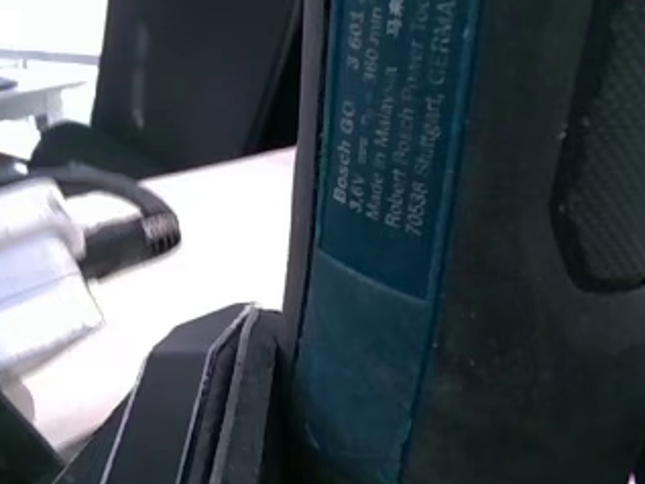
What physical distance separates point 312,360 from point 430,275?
0.053ft

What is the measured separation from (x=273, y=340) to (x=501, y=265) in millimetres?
30

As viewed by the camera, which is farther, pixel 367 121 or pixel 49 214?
pixel 49 214

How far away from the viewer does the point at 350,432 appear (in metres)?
0.07

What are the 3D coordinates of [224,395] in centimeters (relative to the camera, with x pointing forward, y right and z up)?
(7.1, -0.9, -1.4)

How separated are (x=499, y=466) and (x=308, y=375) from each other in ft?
0.06

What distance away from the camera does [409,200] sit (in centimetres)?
6.1

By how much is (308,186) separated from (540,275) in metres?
0.02

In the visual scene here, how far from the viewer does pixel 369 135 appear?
0.06 metres

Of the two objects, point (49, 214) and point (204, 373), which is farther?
point (49, 214)

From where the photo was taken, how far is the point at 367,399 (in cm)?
6.7

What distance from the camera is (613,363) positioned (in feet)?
0.21

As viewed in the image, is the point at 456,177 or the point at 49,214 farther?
the point at 49,214

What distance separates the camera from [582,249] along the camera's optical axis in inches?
2.35

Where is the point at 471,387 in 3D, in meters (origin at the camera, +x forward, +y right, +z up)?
(0.063, 0.012, -0.012)

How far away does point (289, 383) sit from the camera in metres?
0.08

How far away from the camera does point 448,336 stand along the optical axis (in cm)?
6.2

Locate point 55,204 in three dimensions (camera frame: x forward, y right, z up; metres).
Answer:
(0.138, -0.046, 0.006)

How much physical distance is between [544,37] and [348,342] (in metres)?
0.03

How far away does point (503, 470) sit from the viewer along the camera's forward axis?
0.217 feet
